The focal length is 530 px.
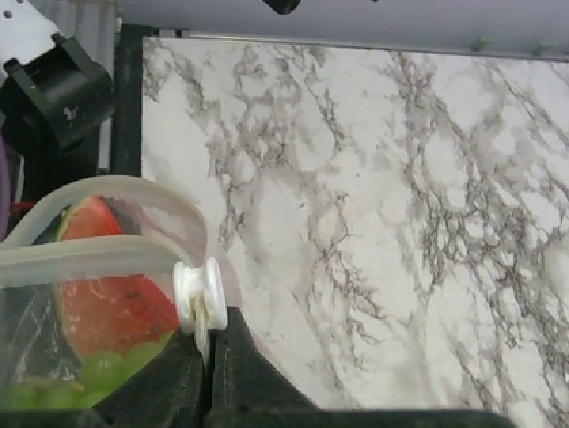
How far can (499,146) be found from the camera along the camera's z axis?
68.8 cm

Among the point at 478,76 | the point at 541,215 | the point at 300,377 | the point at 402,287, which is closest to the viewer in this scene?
the point at 300,377

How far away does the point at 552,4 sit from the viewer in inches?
32.09

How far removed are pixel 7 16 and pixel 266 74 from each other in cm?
33.6

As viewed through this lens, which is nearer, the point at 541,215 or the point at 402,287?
the point at 402,287

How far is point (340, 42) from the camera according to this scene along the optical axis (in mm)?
767

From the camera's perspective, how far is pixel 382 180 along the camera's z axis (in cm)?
61.6

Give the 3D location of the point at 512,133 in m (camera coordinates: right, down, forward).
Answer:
(0.288, -0.100, 0.706)

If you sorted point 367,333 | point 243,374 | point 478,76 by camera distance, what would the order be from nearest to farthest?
point 243,374 < point 367,333 < point 478,76

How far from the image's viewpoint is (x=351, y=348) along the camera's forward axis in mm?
486

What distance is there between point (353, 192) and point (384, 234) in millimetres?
60

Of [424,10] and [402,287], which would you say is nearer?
[402,287]

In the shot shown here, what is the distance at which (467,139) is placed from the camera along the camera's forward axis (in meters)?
0.684

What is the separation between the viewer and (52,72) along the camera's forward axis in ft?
1.359

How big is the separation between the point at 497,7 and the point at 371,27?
0.597ft

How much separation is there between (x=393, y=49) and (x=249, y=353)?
2.368 feet

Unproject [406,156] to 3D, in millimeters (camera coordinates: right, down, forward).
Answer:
(142, -66, 644)

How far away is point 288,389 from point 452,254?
51.8 cm

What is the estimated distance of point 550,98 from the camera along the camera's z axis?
767 millimetres

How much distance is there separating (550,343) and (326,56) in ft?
1.432

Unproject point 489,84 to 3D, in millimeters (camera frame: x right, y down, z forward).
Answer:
(277, -174, 756)

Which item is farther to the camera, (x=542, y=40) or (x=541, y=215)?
(x=542, y=40)

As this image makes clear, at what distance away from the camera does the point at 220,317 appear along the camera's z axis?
0.115 metres
